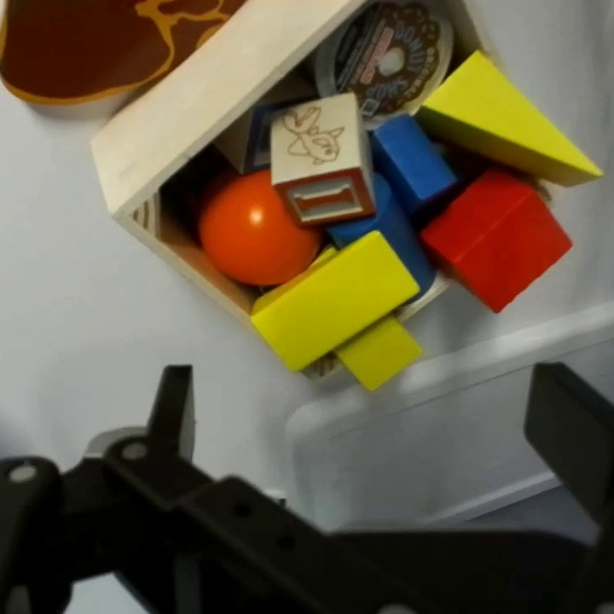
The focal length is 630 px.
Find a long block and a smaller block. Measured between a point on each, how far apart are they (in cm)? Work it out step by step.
Long block: pixel (337, 299), depth ≈ 23.4 cm
Smaller block: pixel (379, 352), depth ≈ 25.8 cm
Offset in the image plane ≈ 3.0 cm
Depth offset = 25.8 - 23.4 = 2.4 cm
Total distance = sqrt(offset in the image plane^2 + depth offset^2) = sqrt(3.0^2 + 2.4^2) = 3.8 cm
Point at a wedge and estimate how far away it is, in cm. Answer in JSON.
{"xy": [502, 118], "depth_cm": 20.5}
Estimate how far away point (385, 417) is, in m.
0.408
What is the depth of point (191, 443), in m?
0.145
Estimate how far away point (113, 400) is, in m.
0.339
